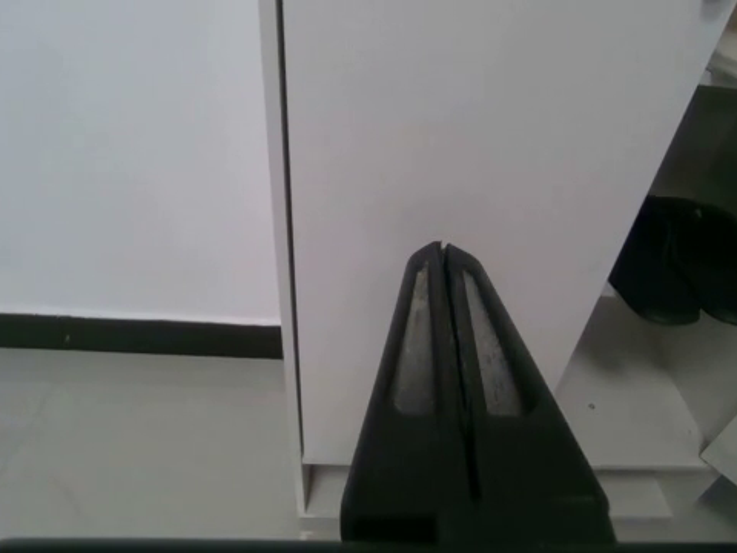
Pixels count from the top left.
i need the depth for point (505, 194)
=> Approx. 33.0 cm
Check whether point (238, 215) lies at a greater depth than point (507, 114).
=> Yes
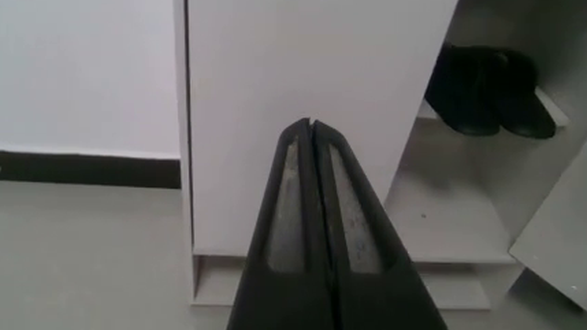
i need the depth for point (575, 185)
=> Approx. 59.5 cm
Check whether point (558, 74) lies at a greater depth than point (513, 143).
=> No
